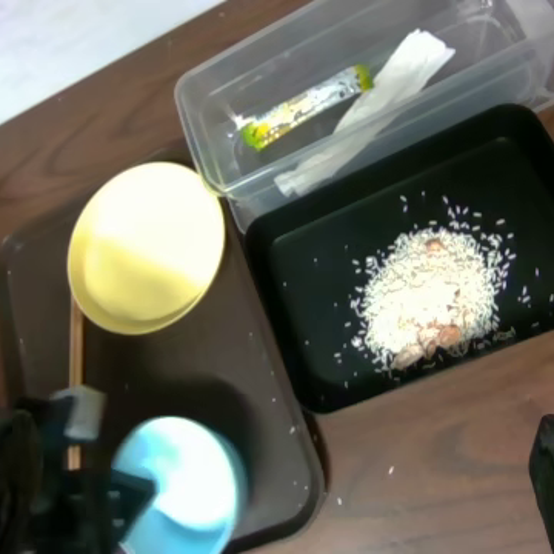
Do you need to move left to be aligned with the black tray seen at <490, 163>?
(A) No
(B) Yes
A
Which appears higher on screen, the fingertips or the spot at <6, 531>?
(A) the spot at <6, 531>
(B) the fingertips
B
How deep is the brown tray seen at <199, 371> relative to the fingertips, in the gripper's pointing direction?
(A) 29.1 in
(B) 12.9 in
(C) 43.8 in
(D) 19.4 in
B
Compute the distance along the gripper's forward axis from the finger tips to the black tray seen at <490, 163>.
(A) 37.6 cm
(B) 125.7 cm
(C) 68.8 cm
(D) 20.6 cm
A
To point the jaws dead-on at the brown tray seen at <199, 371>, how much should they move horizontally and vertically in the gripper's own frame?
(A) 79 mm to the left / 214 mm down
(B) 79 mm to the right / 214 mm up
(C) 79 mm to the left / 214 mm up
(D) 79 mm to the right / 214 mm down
A
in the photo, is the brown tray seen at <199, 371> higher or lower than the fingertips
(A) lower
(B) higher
B
